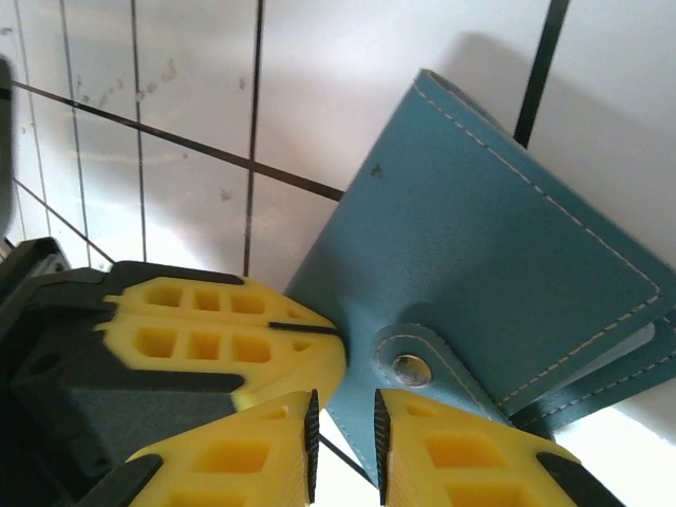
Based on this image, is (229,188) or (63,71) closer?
(229,188)

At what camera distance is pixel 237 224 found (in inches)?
7.12

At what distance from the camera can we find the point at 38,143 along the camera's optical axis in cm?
35.5

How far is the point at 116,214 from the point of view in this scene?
10.66 inches

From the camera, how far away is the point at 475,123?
8.5 centimetres

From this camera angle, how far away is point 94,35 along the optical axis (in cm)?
23.9

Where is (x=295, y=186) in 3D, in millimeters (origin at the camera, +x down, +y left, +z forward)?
(-26, 15, 151)

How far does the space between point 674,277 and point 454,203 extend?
0.135ft

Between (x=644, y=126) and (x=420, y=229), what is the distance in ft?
0.159

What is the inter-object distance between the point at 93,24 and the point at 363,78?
20.4 cm

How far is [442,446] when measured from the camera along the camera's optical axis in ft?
0.230

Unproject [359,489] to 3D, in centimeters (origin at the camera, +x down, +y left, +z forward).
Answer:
(9.0, -0.9, 16.0)

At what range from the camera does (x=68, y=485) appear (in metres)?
0.106

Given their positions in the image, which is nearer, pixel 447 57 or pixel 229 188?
pixel 447 57

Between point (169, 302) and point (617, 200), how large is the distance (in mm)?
119

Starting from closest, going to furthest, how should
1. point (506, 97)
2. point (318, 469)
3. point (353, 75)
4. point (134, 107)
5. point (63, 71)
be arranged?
point (506, 97), point (353, 75), point (318, 469), point (134, 107), point (63, 71)

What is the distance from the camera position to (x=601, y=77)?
84 mm

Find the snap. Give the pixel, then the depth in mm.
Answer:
[411,368], 101 mm
